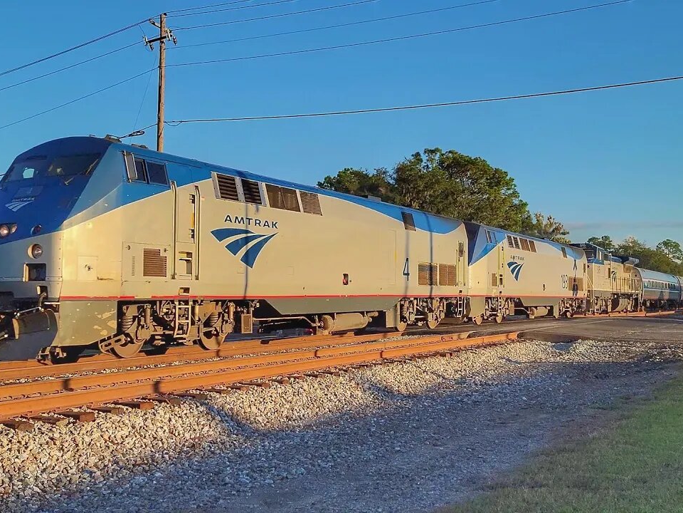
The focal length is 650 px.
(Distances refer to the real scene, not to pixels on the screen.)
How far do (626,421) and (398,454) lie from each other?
375 centimetres

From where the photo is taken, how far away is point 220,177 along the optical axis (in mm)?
13567

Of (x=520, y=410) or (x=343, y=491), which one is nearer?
(x=343, y=491)

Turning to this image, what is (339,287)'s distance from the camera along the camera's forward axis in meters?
17.3

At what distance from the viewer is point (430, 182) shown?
151 feet

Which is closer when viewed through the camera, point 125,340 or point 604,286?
point 125,340

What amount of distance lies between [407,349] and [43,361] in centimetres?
821

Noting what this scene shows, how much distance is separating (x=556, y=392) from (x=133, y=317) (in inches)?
319

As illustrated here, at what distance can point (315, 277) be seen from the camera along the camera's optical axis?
642 inches

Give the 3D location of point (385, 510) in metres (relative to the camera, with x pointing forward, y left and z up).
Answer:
(5.96, -0.41, -2.31)

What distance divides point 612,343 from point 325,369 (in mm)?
12111

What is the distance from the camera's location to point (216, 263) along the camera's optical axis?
13.2 m

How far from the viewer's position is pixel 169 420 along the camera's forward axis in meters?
8.65

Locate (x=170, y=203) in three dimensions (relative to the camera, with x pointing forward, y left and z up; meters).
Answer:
(12.21, 3.21, 0.99)

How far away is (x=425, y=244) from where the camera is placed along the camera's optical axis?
21412 millimetres

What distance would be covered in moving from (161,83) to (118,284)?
14.9m

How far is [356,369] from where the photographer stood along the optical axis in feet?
43.9

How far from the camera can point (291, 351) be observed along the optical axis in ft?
49.9

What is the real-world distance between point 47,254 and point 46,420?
122 inches

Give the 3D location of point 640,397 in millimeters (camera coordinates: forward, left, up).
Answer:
(11783, -5380, -2540)

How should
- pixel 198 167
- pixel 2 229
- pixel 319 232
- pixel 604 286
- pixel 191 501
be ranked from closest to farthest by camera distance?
pixel 191 501, pixel 2 229, pixel 198 167, pixel 319 232, pixel 604 286

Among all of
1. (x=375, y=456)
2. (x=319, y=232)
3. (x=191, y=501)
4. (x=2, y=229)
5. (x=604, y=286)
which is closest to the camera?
(x=191, y=501)

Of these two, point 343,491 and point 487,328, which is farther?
point 487,328
